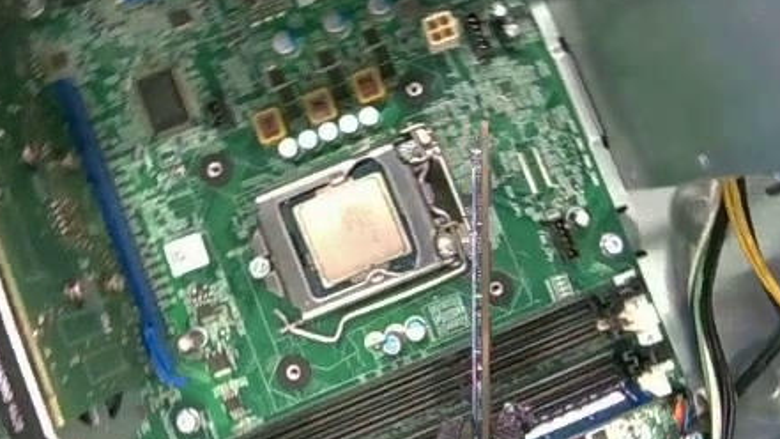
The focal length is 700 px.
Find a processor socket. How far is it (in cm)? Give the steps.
Position in the image: (367, 227)
Opposite edges: (271, 273), (456, 191)
Size in pixels = √((456 − 271)² + (273 − 191)²) = 202 px
Physical size ≈ 6.9 cm
Depth = focal length × physical size ÷ size in pixels = 700 × 6.9 ÷ 202 = 23.9 cm
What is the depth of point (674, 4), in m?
0.164
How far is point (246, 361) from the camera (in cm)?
23.9
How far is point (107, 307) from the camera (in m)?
0.208
